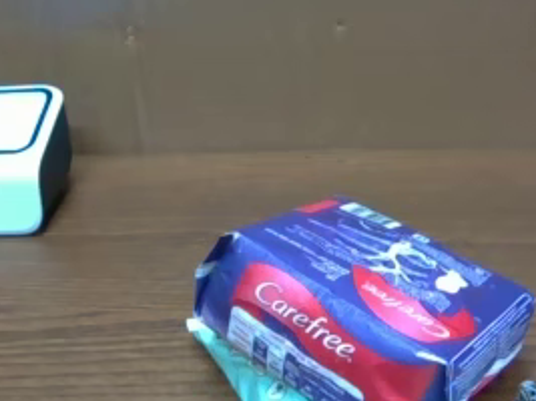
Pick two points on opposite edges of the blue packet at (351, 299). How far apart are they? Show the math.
Physical size: about 12.3 cm
Edge pixels: (250, 224), (474, 390)
Size in the image = sqrt((474 - 250)^2 + (390 - 224)^2) = 279 px
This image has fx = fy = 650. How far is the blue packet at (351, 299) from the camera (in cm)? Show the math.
Distance = focal length * physical size / size in the image = 650 * 12.3 / 279 = 28.7 cm
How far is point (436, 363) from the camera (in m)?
0.250
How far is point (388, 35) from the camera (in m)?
0.573
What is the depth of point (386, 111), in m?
0.601
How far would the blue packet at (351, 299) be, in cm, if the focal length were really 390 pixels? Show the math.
Distance = focal length * physical size / size in the image = 390 * 12.3 / 279 = 17.2 cm
